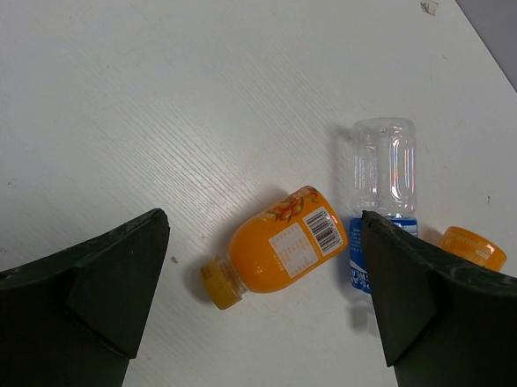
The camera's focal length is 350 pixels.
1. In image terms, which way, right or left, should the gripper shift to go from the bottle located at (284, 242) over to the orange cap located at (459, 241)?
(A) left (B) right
B
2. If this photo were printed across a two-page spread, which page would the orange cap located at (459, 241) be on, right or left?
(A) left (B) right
B
